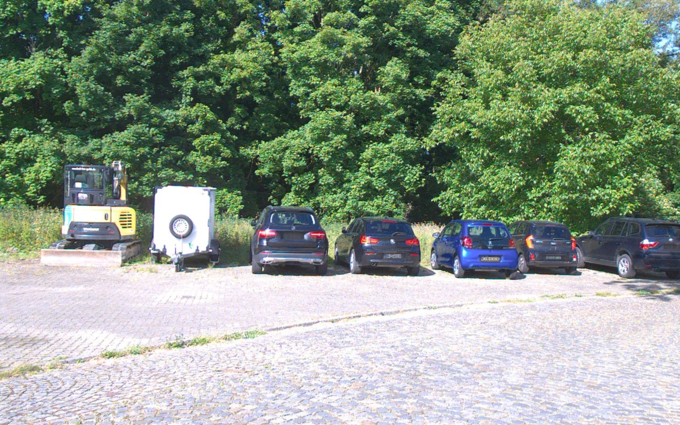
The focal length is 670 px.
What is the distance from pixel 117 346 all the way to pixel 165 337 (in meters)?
0.63

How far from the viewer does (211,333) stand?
8643 millimetres

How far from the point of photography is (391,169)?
29504mm

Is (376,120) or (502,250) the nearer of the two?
(502,250)

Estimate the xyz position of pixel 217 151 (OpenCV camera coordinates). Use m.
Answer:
(-5.26, -2.47, 28.89)

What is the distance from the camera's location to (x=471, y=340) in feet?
27.8

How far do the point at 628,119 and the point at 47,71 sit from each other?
22.9 m

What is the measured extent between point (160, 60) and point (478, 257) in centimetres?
2084

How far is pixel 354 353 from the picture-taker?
292 inches

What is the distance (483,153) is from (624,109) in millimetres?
5727

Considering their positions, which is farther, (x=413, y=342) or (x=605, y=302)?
(x=605, y=302)

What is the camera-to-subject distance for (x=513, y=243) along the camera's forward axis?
56.6ft

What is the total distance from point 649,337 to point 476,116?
1776cm

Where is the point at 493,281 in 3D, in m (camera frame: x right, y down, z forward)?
(3.80, 1.63, 16.56)

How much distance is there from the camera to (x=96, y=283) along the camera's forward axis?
14.0 m

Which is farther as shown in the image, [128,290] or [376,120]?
[376,120]

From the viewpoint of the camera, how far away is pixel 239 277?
15.5 meters

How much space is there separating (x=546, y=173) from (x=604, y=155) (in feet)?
8.45

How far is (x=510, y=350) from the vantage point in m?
7.79

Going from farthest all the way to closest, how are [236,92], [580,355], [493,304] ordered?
[236,92] > [493,304] > [580,355]

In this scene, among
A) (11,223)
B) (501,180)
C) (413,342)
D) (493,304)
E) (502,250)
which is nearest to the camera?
(413,342)

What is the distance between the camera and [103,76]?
28050 mm

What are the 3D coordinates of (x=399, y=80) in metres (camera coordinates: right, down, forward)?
(2.68, -5.64, 29.98)
